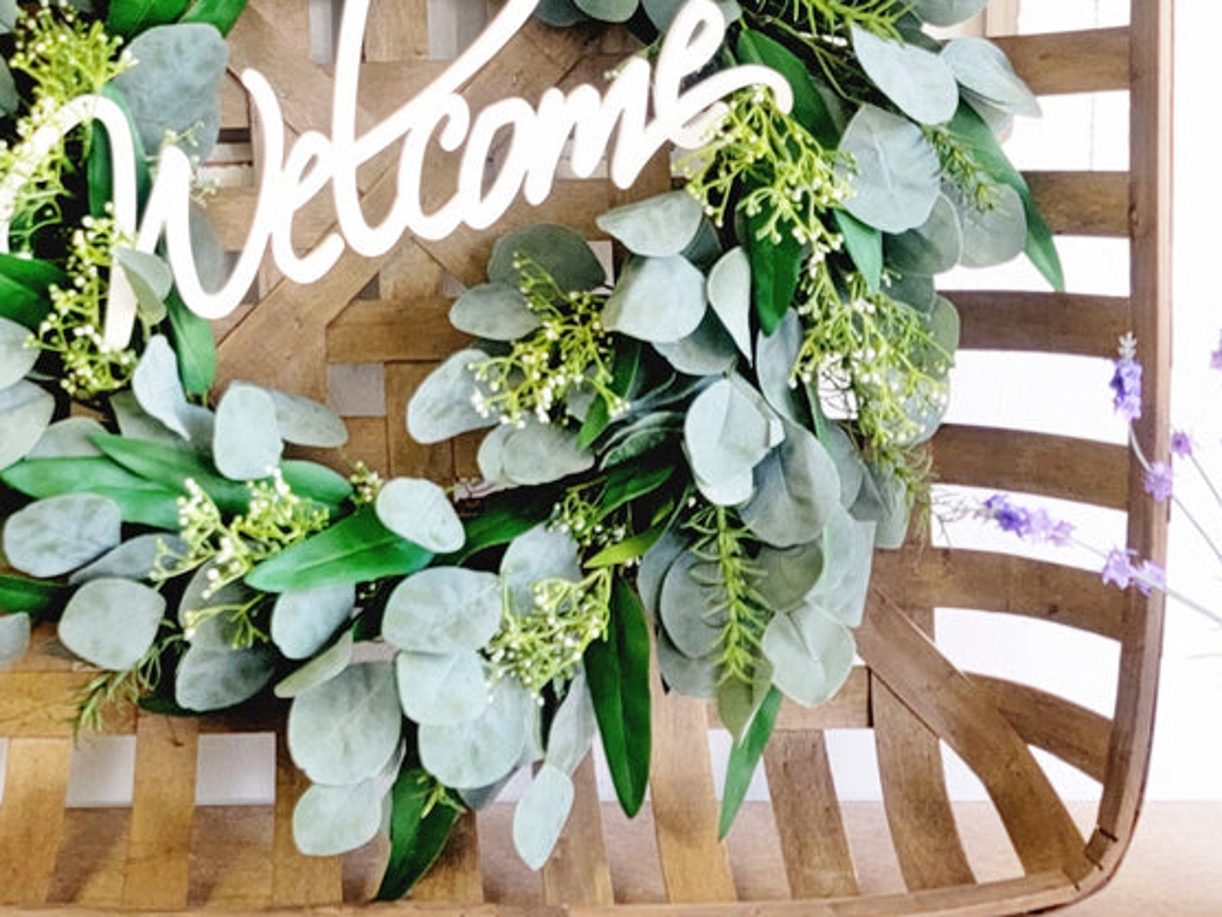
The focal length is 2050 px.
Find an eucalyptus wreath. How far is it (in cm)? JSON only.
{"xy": [562, 365], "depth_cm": 94.7}
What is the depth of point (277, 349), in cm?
100.0
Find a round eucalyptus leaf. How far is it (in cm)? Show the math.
Position in the image: (793, 490)
Opposite edges: (775, 545), (810, 433)
Size in pixels = √((810 - 775)² + (545 - 433)²) = 117 px
Physical size ≈ 5.4 cm
Distance = focal length × physical size / size in pixels = 2050 × 5.4 / 117 = 94.6 cm
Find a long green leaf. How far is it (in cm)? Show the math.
Position in the image: (624, 692)
Opposite edges: (621, 575), (628, 817)
Size in pixels = √((628 - 621)² + (817 - 575)²) = 242 px
Physical size ≈ 11.2 cm
Distance = focal length × physical size / size in pixels = 2050 × 11.2 / 242 = 94.9 cm
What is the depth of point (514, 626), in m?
0.937
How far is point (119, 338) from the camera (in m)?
0.942
